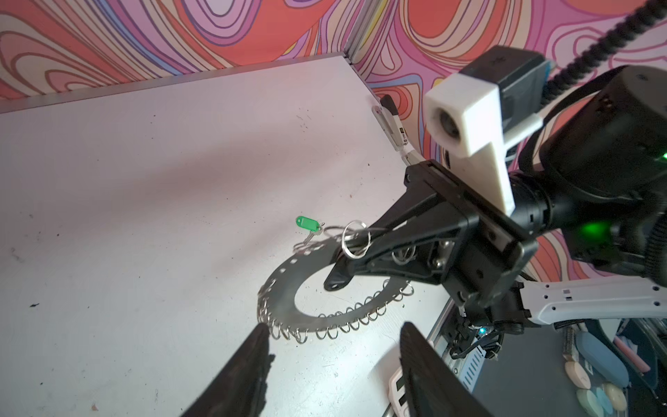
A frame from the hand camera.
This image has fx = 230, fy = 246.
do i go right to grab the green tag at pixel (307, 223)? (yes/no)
no
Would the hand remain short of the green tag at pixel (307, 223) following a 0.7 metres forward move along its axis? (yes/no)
no
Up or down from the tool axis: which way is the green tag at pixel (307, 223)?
down
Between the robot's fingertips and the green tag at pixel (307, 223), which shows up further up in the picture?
the green tag at pixel (307, 223)
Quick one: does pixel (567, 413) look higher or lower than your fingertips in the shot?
lower
